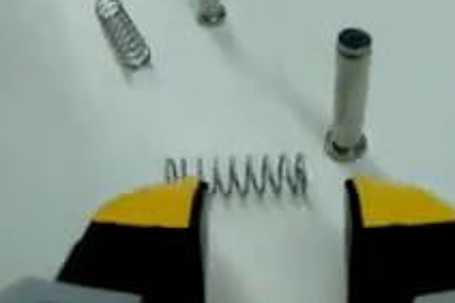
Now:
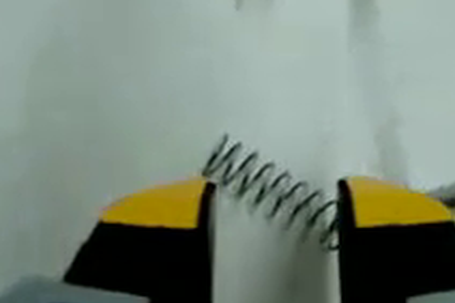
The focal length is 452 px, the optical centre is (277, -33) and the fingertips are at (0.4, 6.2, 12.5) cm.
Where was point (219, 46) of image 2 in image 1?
[132, 118]
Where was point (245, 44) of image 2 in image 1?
[149, 107]
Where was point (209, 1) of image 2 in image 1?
[109, 92]
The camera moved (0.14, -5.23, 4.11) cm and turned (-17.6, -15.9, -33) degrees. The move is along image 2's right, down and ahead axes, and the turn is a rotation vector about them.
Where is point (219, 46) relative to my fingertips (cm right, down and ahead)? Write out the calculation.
Same point in image 1: (132, 118)
Lens distortion: noticeable, but triangulation still works here
Corrected for the turn = (132, 118) rotated by (17.6, 15.9, 33) degrees = (243, -84)
Parallax in y = -84 - 46 = -130 px
Pixels from centre = -84 - (-33) = -51 px
Depth = (focal length × move down - pixels from centre × move ahead) / parallax = (452 × (-5.23) - (-51) × 4.11) / (-130) = (-2363.96 - (-209.61)) / (-130) = -2154.35 / (-130) = 16.6 cm
Right of the camera = (x - centre x) × depth / focal length = (219 - 277) × 16.6 / 452 = -2.1 cm
Down from the camera = (y - centre y) × depth / focal length = (46 - (-33)) × 16.6 / 452 = 2.9 cm
From the fingertips = (right, down, depth) - fingertips = (-2.1, 2.9, 16.6) - (0.4, 6.2, 12.5) = (-2.5, -3.3, 4.1) cm
If I closed now, would that point be between the fingertips? no
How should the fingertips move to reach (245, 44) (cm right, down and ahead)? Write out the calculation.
Same point in image 1: (149, 107)
Lens distortion: noticeable, but triangulation still works here
Corrected for the turn = (149, 107) rotated by (17.6, 15.9, 33) degrees = (261, -83)
Parallax in y = -83 - 44 = -127 px
Pixels from centre = -83 - (-33) = -50 px
Depth = (focal length × move down - pixels from centre × move ahead) / parallax = (452 × (-5.23) - (-50) × 4.11) / (-127) = (-2363.96 - (-205.5)) / (-127) = -2158.46 / (-127) = 17.0 cm
Right of the camera = (x - centre x) × depth / focal length = (245 - 277) × 17.0 / 452 = -1.2 cm
Down from the camera = (y - centre y) × depth / focal length = (44 - (-33)) × 17.0 / 452 = 2.9 cm
From the fingertips = (right, down, depth) - fingertips = (-1.2, 2.9, 17.0) - (0.4, 6.2, 12.5) = (-1.6, -3.3, 4.5) cm
If I closed now, would that point be between the fingertips? no
